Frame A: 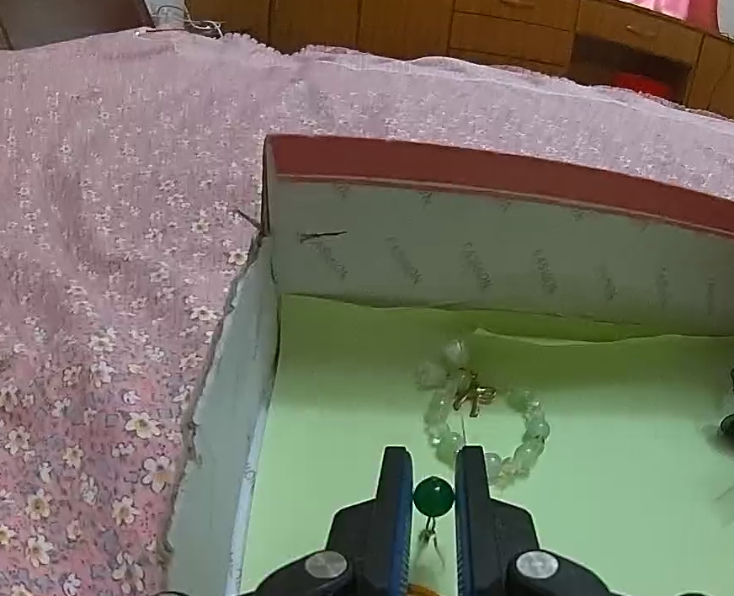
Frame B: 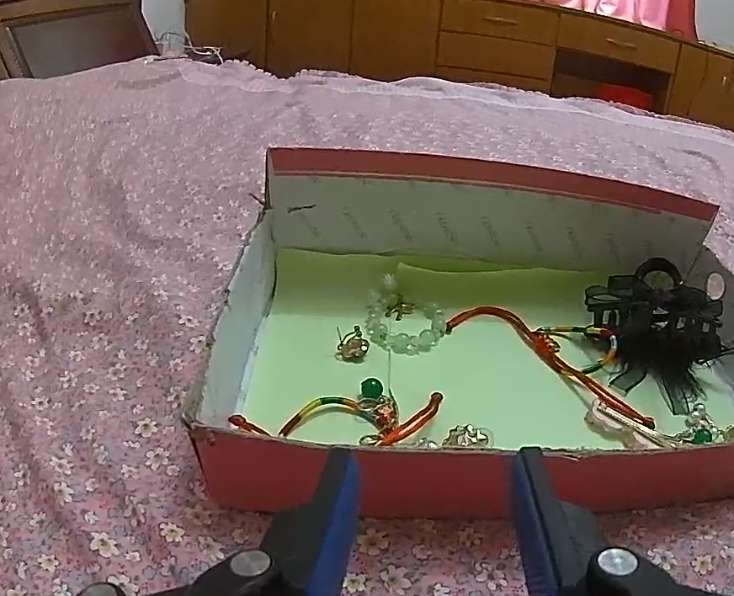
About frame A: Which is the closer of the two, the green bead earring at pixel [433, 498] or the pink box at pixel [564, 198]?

the green bead earring

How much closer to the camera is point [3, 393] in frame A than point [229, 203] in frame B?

24.4 cm

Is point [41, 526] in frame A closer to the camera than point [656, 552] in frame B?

yes

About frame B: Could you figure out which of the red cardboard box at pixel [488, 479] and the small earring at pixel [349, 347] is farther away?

the small earring

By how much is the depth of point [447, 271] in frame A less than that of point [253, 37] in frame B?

186.2 cm

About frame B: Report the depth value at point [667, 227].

around 27.6 cm

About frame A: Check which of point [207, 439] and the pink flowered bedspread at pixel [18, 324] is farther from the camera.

the pink flowered bedspread at pixel [18, 324]

